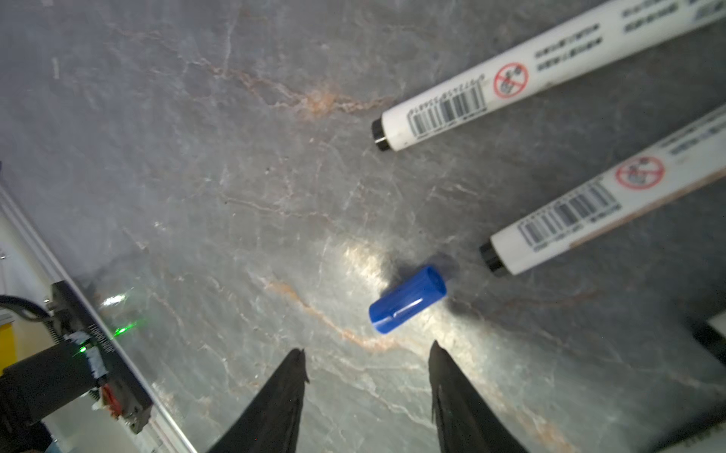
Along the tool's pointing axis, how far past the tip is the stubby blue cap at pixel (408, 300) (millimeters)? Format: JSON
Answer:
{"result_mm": 18}
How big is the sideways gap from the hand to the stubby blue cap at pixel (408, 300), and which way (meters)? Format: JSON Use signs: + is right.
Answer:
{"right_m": 0.018}
